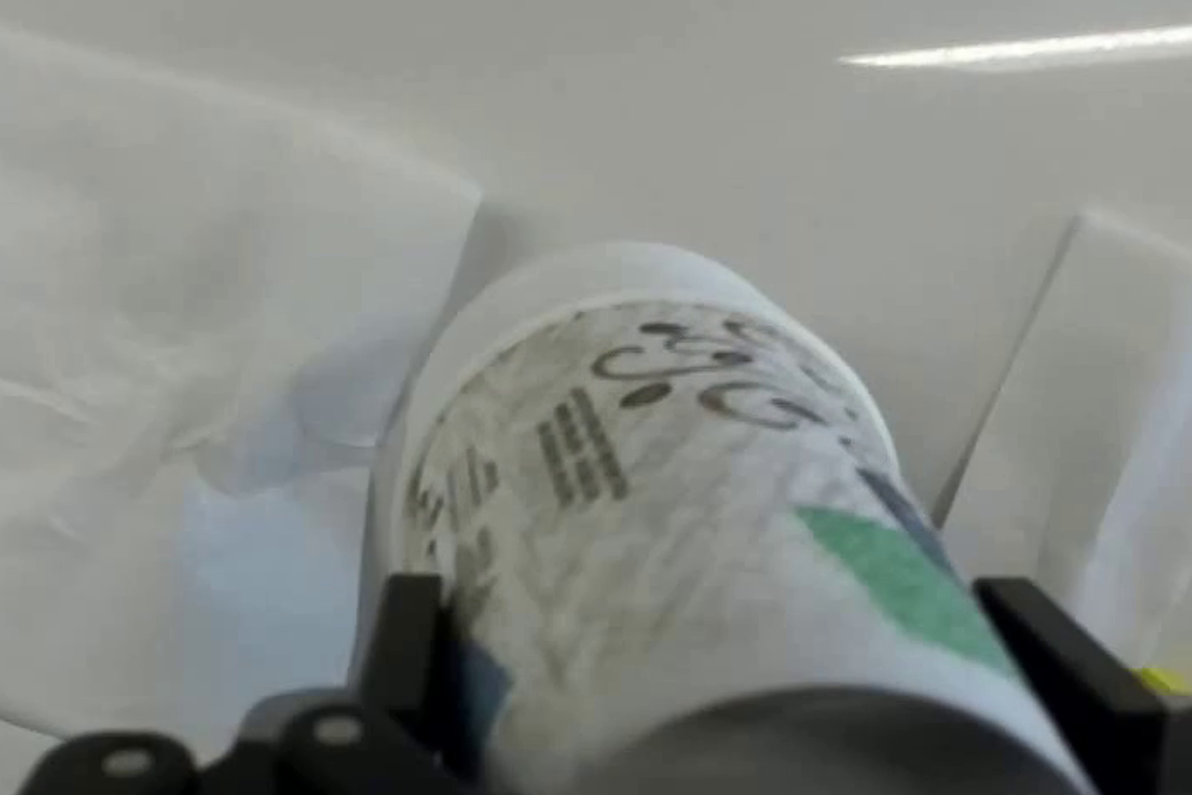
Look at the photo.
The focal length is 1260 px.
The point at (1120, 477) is 0.0 inches above the tabletop.
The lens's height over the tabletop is 12.3 inches.
